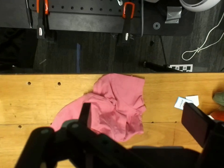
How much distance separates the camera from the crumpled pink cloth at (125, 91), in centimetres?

I'd say 46.1 cm.

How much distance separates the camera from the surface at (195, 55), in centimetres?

I'd say 141.3 cm.

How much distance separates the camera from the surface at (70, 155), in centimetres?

I'd say 11.4 cm.

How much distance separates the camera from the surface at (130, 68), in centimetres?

I'd say 140.2 cm.

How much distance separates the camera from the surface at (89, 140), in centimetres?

I'd say 9.2 cm.

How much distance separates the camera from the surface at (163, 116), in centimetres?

I'd say 49.7 cm.

